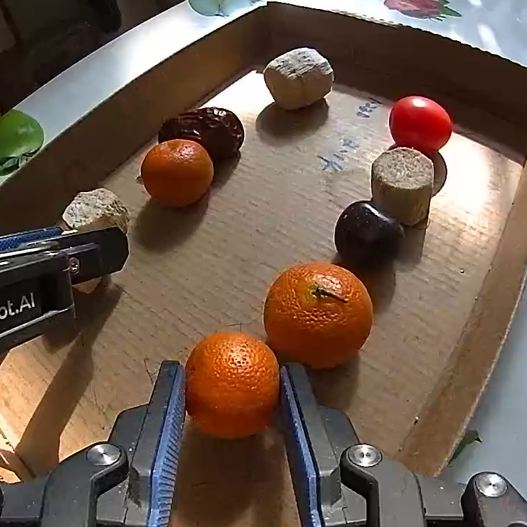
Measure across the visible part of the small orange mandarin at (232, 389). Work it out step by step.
Physical span ≈ 3.1 cm
Endpoints: (232, 332), (232, 439)
Span in the image = 439 - 332 = 107 px
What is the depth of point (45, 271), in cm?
9.1
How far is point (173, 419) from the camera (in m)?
0.095
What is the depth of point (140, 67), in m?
0.286
